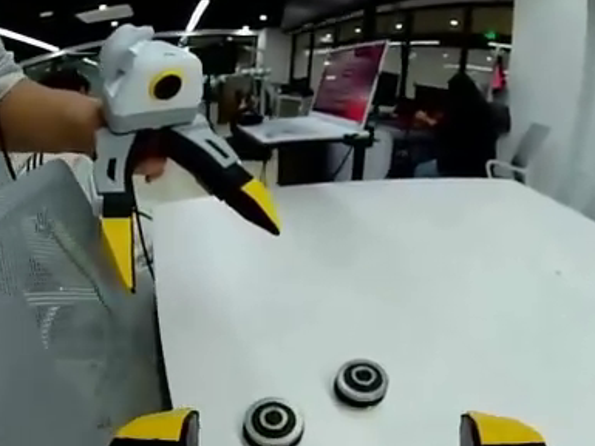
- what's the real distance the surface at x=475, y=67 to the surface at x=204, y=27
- About 349.4 centimeters apart.
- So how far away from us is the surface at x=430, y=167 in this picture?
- 195.5 centimeters, roughly.
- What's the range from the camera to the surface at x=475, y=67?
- Roughly 255.6 centimeters from the viewpoint.
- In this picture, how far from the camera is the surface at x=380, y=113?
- About 221.0 centimeters.
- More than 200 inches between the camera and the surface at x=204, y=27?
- No
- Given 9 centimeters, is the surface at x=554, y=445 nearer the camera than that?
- No
